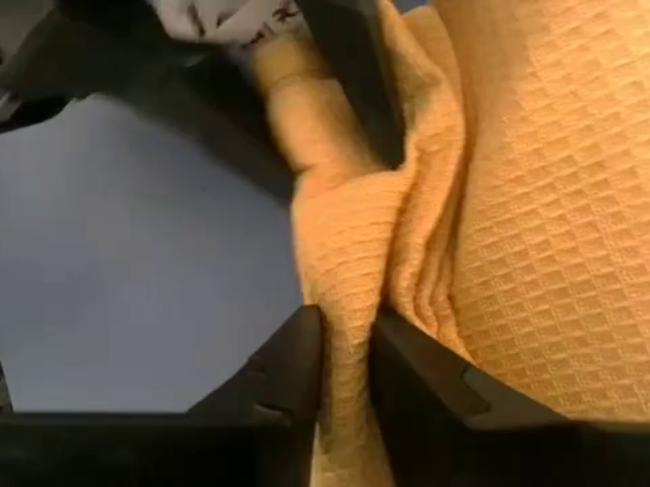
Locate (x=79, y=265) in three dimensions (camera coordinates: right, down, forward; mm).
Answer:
(-92, 8, 158)

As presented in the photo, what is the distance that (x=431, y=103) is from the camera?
0.384 feet

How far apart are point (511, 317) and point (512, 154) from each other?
3.9 centimetres

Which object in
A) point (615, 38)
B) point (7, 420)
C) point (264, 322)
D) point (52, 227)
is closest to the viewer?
point (7, 420)

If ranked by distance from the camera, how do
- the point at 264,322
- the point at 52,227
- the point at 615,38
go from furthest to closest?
the point at 52,227 → the point at 264,322 → the point at 615,38

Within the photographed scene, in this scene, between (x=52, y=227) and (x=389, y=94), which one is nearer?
(x=389, y=94)

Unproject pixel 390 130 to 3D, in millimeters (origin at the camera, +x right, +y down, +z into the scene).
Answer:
(17, -29, 115)

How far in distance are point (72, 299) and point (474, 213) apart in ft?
0.468

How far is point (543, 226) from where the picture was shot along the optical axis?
103 millimetres

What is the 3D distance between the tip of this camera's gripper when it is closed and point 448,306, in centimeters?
2.6

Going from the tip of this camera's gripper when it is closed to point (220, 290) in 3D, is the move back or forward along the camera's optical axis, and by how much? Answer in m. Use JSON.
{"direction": "forward", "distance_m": 0.025}

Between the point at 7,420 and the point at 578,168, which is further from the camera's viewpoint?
the point at 578,168

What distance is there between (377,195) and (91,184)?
4.40 inches

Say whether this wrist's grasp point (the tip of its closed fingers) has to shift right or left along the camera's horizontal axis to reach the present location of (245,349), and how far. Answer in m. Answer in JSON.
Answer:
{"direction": "left", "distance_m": 0.029}

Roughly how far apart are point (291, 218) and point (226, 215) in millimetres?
29

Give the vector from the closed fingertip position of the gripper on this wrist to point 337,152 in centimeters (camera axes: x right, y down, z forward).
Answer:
(-0.2, -4.4, 1.0)

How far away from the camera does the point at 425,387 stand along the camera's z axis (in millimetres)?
70

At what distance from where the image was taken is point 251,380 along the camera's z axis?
66mm

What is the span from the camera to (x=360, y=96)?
117 mm

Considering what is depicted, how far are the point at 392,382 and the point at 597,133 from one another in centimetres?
7.3

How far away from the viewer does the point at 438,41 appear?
0.123m

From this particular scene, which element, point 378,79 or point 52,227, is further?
point 52,227

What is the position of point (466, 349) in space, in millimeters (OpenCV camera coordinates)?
(34, 26, 108)

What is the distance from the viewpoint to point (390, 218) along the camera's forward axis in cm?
11.0

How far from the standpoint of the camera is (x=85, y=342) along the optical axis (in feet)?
0.505

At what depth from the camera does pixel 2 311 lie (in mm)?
171

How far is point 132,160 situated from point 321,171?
3.02 inches
